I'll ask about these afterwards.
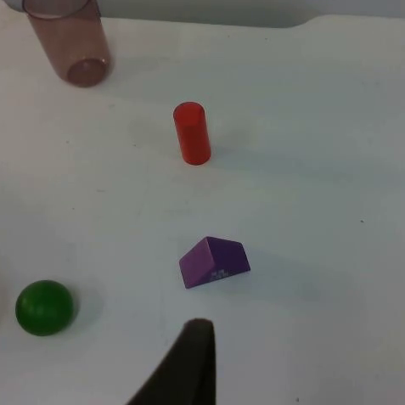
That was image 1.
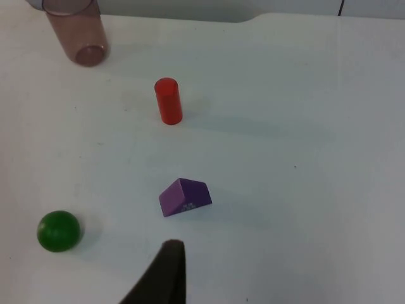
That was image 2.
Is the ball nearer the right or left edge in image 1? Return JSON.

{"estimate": "left"}

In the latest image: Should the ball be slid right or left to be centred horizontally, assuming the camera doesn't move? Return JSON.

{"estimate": "right"}

